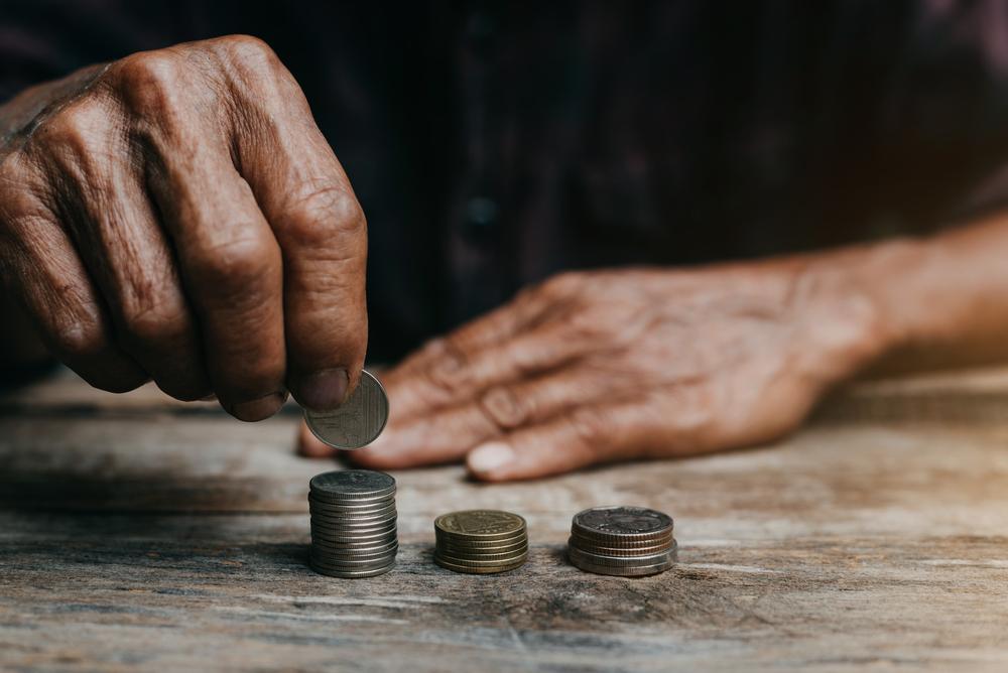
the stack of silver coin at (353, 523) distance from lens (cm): 28.8
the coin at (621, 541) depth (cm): 28.9
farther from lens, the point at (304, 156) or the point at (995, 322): point at (995, 322)
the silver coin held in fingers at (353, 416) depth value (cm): 32.1
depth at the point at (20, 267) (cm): 28.5
